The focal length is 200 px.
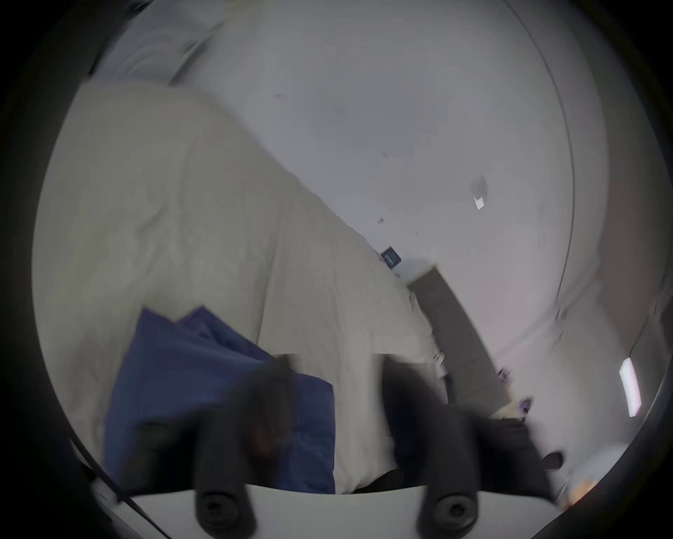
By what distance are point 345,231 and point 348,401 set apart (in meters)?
0.940

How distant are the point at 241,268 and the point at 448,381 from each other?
118.6cm

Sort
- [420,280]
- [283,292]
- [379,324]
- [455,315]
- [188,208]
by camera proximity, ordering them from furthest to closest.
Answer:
1. [420,280]
2. [455,315]
3. [379,324]
4. [283,292]
5. [188,208]

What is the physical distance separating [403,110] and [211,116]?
0.993 m

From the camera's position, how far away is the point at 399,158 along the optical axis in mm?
1042

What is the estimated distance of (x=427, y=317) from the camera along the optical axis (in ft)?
4.264

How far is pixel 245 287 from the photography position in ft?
0.936

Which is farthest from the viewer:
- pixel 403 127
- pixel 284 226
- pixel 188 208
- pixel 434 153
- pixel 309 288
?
pixel 434 153

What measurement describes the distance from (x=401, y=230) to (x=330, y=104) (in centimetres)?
93.4

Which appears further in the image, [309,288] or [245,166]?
[245,166]

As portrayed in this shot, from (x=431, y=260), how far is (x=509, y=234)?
0.919 metres

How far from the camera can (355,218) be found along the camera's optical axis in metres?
1.256

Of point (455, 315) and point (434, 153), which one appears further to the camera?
point (455, 315)

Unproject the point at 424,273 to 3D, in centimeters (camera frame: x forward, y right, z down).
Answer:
(159.0, 74.7, 3.0)

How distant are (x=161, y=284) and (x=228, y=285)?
99 millimetres

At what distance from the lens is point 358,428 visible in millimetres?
298

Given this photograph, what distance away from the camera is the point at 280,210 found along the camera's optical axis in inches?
21.52

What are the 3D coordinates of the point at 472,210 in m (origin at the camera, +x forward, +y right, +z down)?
(1.265, 1.046, -0.458)

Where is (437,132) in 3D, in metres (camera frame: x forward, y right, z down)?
(0.938, 0.627, -0.856)

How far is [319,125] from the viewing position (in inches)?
35.56

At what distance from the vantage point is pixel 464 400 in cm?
77.6

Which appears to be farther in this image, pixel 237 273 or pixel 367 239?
pixel 367 239

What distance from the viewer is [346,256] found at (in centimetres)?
83.5
